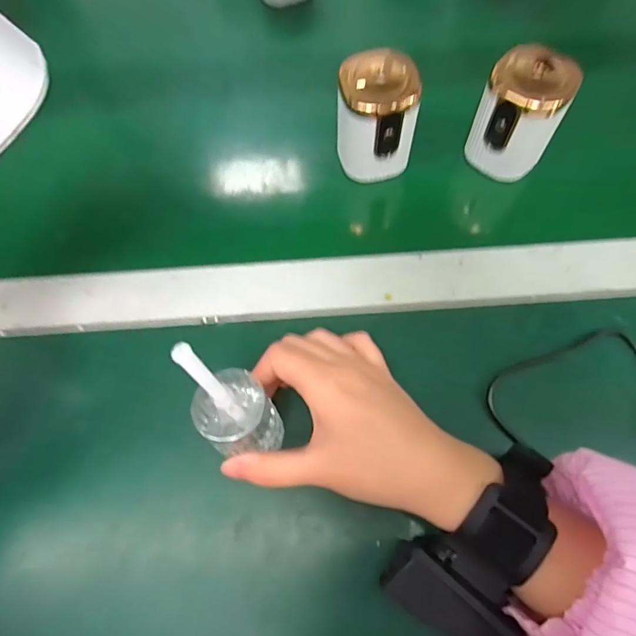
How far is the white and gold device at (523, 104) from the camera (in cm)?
32.9
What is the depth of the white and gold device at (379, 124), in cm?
33.0
